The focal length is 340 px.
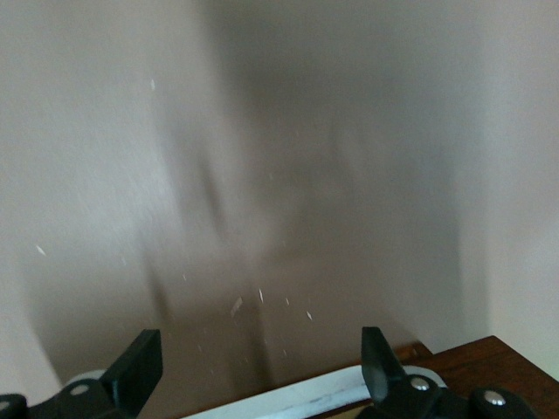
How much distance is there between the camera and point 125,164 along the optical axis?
0.787 feet

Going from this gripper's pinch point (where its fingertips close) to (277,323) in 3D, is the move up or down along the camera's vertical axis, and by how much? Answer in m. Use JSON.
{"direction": "down", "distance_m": 0.033}

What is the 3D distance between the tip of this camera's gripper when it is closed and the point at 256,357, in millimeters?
148

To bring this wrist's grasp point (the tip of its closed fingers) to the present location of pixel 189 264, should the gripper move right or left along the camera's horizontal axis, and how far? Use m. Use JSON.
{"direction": "left", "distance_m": 0.063}

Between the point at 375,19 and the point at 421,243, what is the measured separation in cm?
18.5

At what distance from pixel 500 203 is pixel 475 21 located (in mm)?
154

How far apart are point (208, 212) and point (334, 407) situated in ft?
0.572

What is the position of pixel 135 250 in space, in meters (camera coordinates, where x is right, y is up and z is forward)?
(-0.111, -0.028, 0.256)

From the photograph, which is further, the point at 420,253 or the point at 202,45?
the point at 420,253

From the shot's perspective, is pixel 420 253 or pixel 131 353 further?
pixel 420 253

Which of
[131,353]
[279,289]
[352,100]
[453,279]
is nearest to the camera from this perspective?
[131,353]

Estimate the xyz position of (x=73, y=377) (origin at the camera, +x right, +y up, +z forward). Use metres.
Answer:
(-0.168, -0.133, 0.271)

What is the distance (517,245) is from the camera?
1.042 feet

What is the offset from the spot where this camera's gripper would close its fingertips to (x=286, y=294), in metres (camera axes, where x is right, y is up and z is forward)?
(0.014, -0.007, 0.123)

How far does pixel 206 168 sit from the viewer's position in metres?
0.251

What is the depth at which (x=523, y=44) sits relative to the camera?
0.890 feet

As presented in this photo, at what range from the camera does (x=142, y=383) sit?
132 mm

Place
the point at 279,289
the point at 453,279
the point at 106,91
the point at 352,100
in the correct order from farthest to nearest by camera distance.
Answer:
the point at 453,279, the point at 279,289, the point at 352,100, the point at 106,91

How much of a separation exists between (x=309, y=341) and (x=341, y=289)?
5.6cm

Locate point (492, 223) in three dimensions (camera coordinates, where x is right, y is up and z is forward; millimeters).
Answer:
(192, -9, 306)

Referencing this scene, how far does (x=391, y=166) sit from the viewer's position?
27.7 cm

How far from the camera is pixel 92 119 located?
9.03 inches

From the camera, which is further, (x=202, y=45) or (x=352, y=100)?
(x=352, y=100)

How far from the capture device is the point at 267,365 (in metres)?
0.300

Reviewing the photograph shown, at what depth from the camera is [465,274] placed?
1.034 ft

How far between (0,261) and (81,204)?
0.071 metres

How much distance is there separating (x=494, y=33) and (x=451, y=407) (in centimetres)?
28.5
